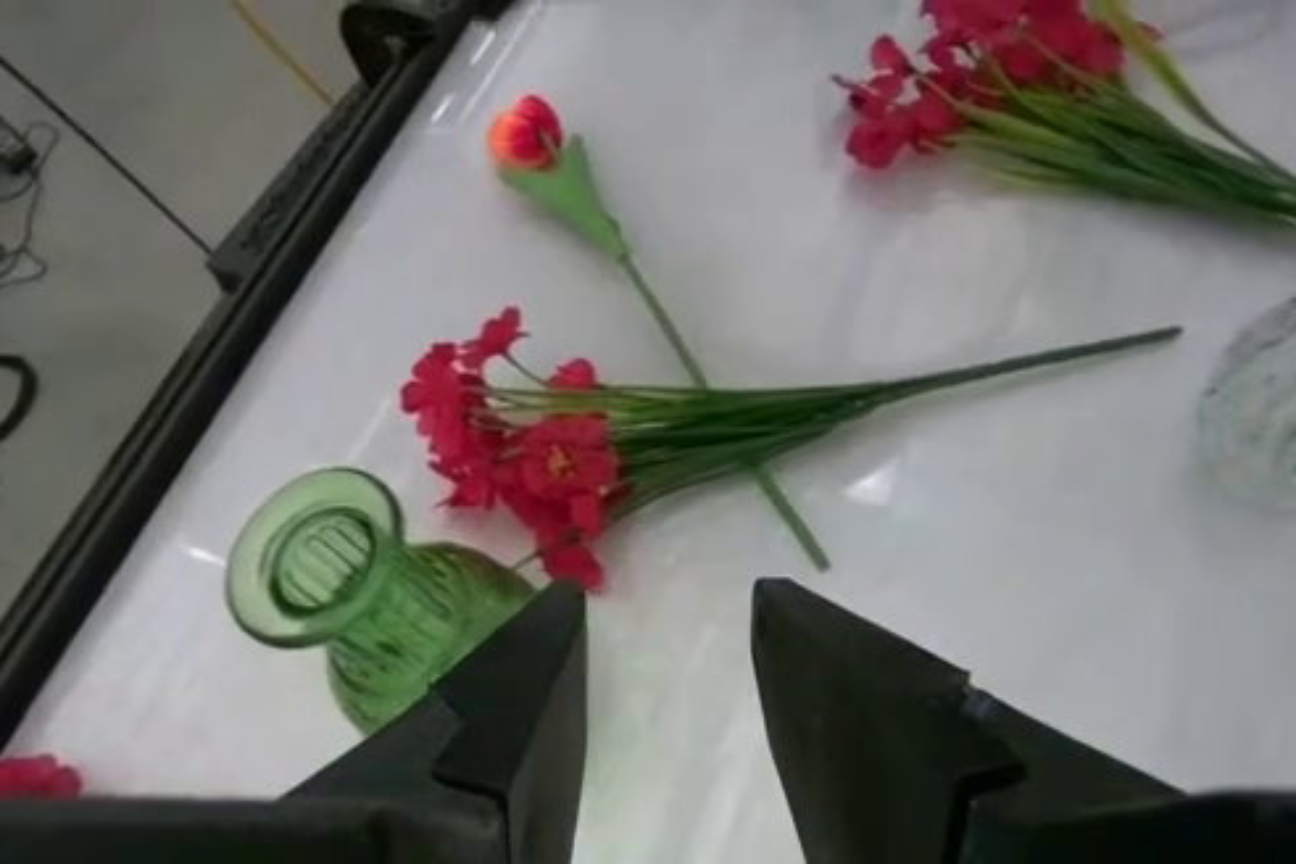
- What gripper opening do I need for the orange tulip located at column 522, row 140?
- approx. 4.1 cm
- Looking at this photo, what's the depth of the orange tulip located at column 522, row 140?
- approx. 45.7 cm
